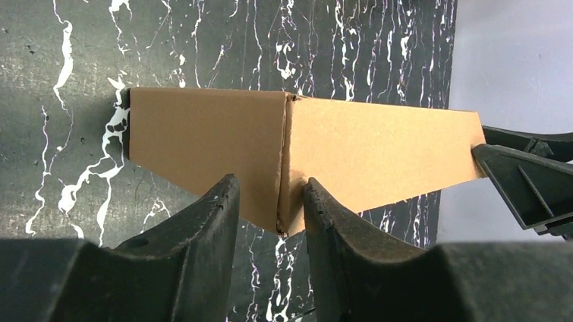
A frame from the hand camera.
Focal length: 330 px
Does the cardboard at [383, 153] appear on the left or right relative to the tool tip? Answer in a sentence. Relative to the end effector, the cardboard falls on the right.
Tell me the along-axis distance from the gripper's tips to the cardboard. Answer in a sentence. Measured along the approach axis, the fingertips are short of the cardboard by 36 millimetres.
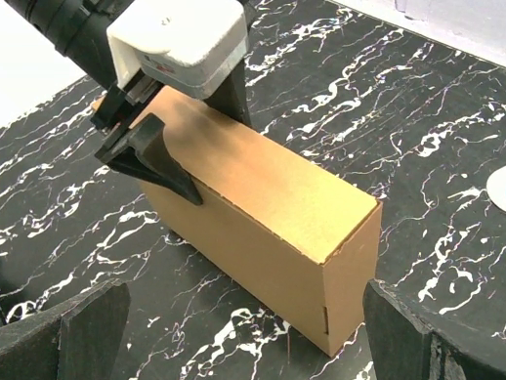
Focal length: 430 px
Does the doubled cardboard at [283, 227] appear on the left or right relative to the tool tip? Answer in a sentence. Relative to the end effector, the doubled cardboard falls on the right.
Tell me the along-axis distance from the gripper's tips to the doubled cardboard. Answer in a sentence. Measured along the approach axis, the fingertips are short of the doubled cardboard by 98 millimetres.
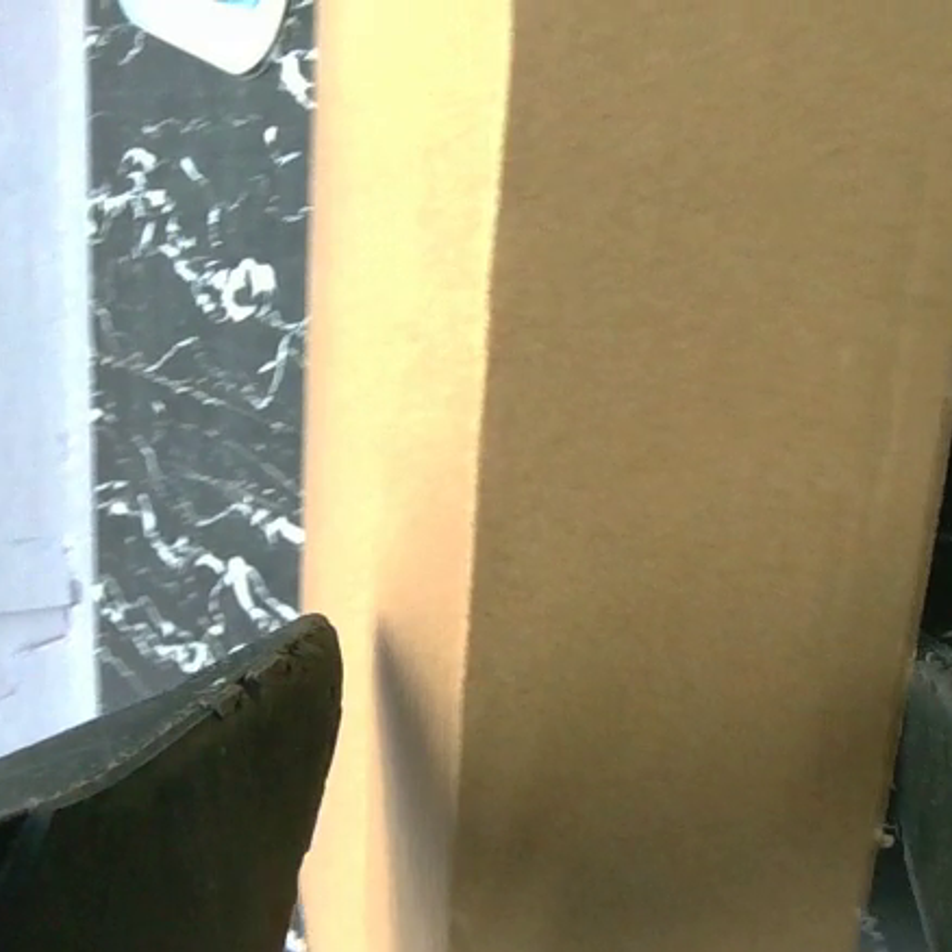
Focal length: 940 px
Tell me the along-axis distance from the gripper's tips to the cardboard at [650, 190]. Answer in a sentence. Measured along the approach axis, the fingertips are short of the cardboard by 14 millimetres.
